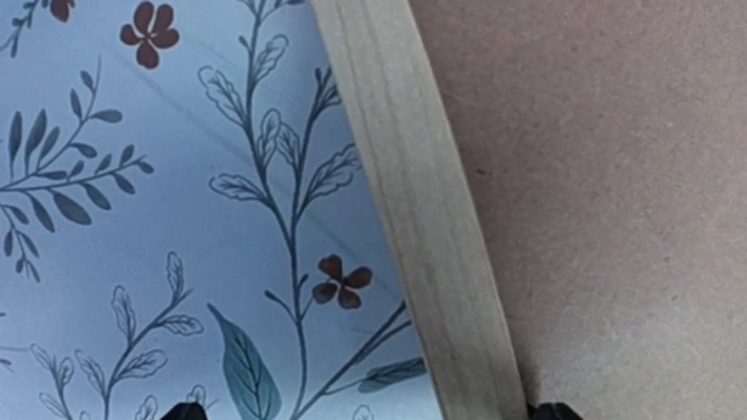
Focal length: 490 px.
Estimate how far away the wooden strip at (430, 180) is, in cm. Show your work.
Actual size ≈ 1.7 cm
Opposite edges: (375, 198), (462, 170)
Size in pixels = √((462 − 375)² + (198 − 170)²) = 91 px
Distance = focal length × actual size / size in pixels = 490 × 1.7 / 91 = 9.2 cm
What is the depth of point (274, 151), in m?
0.114
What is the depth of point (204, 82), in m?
0.113
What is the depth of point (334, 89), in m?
0.114
